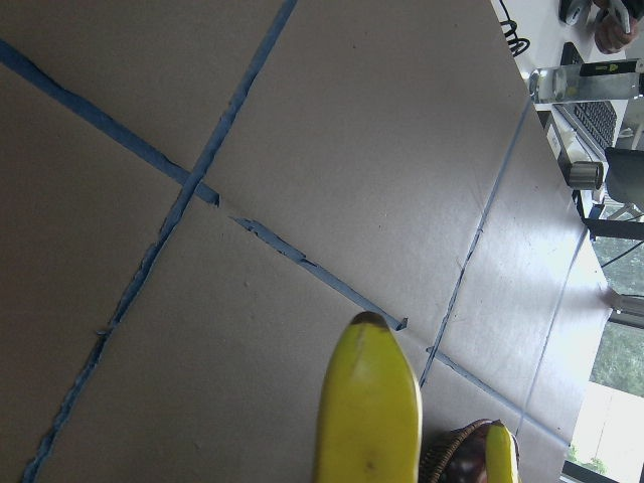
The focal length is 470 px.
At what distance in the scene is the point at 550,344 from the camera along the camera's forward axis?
909mm

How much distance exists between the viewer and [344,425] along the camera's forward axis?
12.6 centimetres

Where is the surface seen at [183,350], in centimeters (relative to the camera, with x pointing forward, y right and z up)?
(32.9, -9.8, -7.5)

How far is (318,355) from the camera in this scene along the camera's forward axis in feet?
1.42

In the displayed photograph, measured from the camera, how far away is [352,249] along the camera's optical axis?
1.462 feet

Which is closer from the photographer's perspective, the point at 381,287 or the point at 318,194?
the point at 318,194

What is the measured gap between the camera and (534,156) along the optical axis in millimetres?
723

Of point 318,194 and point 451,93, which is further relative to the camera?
point 451,93

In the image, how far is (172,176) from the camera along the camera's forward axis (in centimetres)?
30.5

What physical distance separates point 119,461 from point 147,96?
0.772 feet

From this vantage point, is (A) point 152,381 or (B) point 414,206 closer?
(A) point 152,381

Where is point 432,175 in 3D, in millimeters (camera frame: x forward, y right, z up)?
(524, 123, 77)

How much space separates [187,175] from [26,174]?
0.09m

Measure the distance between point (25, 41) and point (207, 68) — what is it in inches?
4.20

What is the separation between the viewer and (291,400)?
1.358 ft

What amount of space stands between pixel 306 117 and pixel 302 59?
44 mm

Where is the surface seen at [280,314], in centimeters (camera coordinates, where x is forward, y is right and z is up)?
(39.0, -3.5, -5.9)

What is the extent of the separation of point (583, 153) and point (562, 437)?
0.66m

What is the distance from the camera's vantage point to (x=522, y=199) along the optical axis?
0.72 metres

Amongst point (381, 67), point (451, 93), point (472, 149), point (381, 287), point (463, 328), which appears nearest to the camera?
point (381, 67)

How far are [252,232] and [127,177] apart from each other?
103mm

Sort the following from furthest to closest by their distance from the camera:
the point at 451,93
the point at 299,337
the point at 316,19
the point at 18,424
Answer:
the point at 451,93, the point at 299,337, the point at 316,19, the point at 18,424

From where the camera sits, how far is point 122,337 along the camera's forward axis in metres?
0.30
